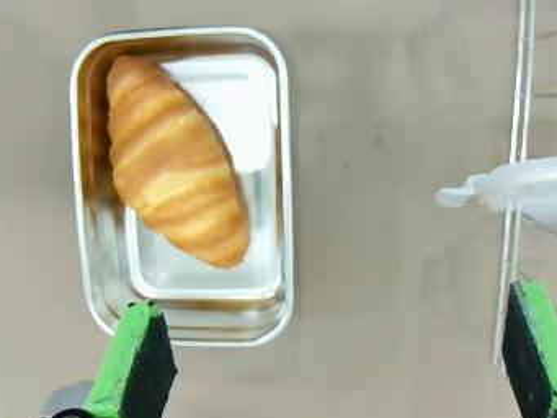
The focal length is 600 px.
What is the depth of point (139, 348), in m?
0.112
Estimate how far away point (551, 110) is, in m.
0.375
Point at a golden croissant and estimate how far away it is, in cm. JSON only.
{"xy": [172, 164], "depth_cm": 33.5}
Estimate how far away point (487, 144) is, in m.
0.380
